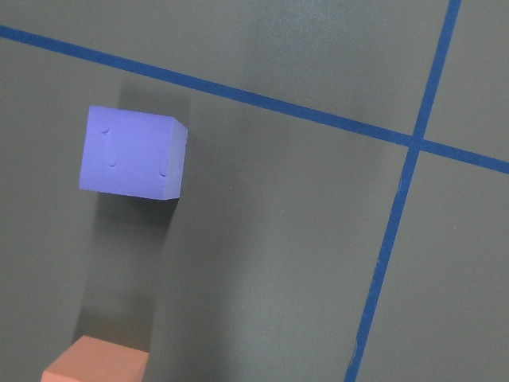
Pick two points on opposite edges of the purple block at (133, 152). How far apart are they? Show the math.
Actual size ≈ 6.0 cm
Edge pixels: (128, 195), (139, 112)
Size in pixels = √((139 − 128)² + (195 − 112)²) = 84 px
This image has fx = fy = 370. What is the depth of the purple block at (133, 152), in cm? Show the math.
Distance = focal length × actual size ÷ size in pixels = 370 × 6.0 ÷ 84 = 26.4 cm
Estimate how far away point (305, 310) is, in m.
0.327
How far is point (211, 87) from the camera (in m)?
0.322
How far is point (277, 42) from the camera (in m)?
0.322
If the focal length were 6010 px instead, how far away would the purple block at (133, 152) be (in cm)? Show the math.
Distance = focal length × actual size ÷ size in pixels = 6010 × 6.0 ÷ 84 = 429.3 cm
